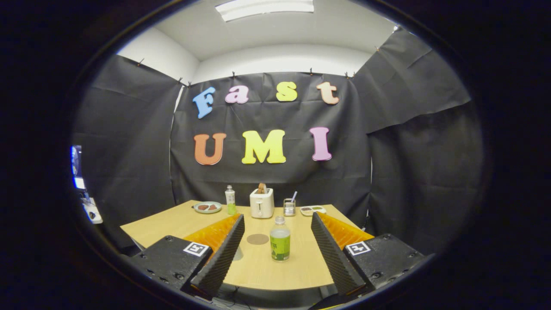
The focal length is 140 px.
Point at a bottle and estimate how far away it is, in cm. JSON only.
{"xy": [280, 244], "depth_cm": 30.9}
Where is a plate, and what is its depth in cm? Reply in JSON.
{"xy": [207, 207], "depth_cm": 77.3}
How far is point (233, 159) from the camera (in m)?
1.048
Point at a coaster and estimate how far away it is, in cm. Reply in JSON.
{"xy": [258, 238], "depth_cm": 49.2}
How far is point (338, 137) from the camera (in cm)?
106.0
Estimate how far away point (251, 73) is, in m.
1.189
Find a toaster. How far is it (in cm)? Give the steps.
Location: (261, 202)
Opposite edges: (250, 203), (274, 203)
Span in pixels = 274 - 250 = 24 px
True span ~ 13.4 cm
Distance = focal length * true span / span in pixels = 140 * 13.4 / 24 = 78.2 cm
